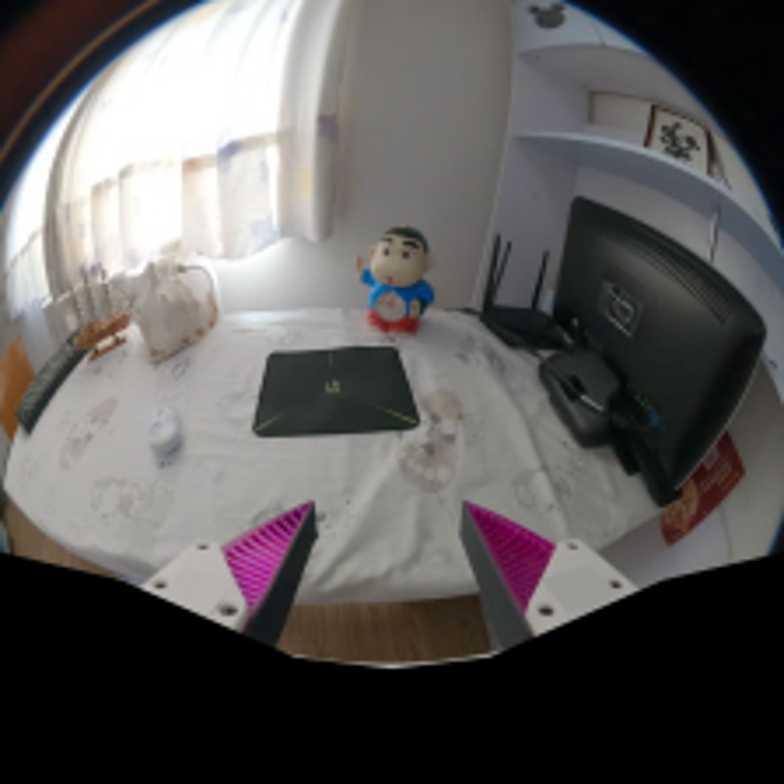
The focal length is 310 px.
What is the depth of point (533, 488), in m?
0.40
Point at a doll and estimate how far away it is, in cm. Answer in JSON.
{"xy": [400, 278], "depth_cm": 53.9}
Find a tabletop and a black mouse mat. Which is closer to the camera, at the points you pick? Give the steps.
Tabletop: pixel (211, 491), depth ~ 33.1 cm
Black mouse mat: pixel (341, 390), depth ~ 50.0 cm
Compare the depths: 33.1 < 50.0
Answer: tabletop
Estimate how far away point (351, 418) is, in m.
0.46
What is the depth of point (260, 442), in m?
0.40
